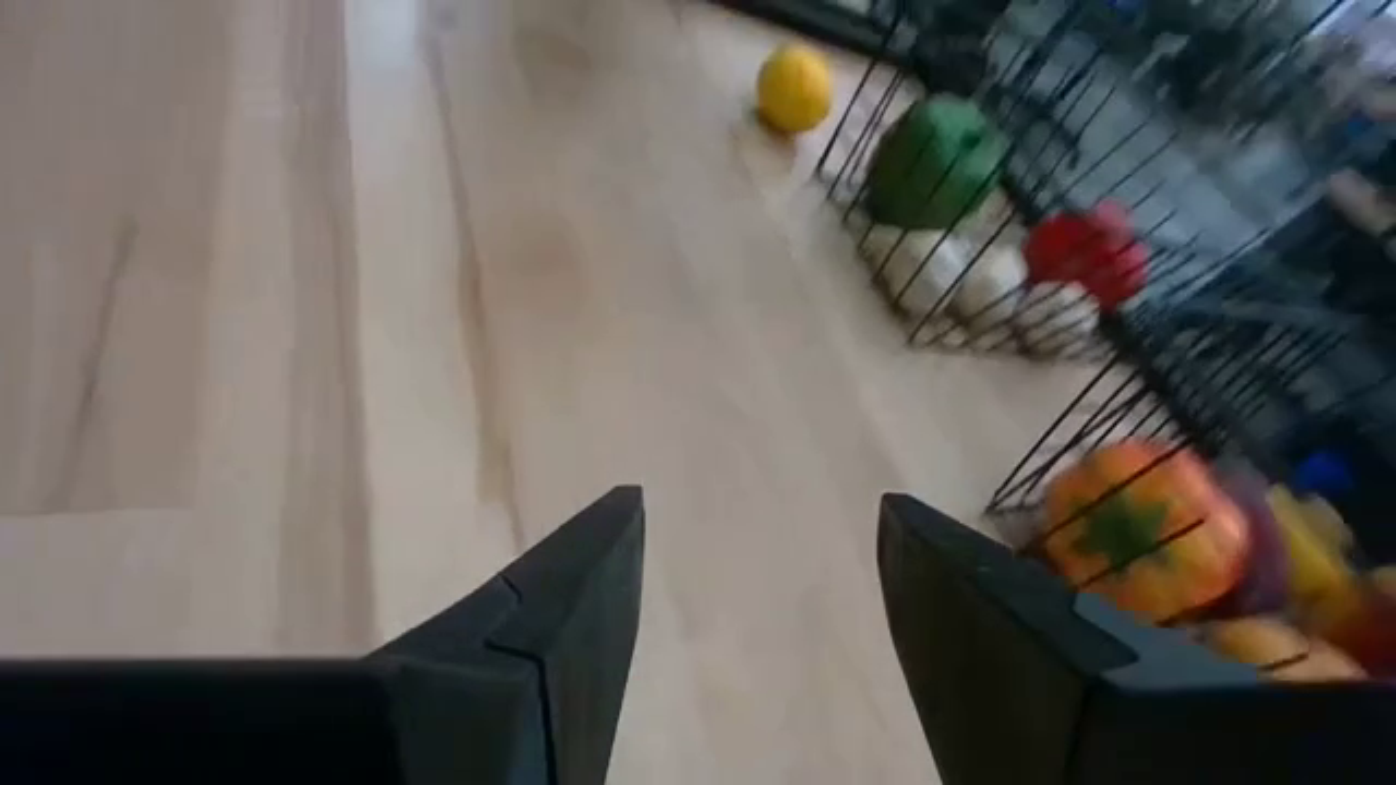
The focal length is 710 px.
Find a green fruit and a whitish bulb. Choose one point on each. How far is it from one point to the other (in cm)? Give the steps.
Green fruit: pixel (932, 173), depth ~ 44.4 cm
Whitish bulb: pixel (1058, 315), depth ~ 45.8 cm
Difference in the image plane ~ 12.3 cm
Depth difference = 45.8 - 44.4 = 1.4 cm
Total distance = sqrt(difference in the image plane**2 + depth difference**2) = sqrt(12.3**2 + 1.4**2) = 12.4 cm
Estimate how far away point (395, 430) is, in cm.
24.0
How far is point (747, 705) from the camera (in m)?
0.24
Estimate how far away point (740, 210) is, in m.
0.42
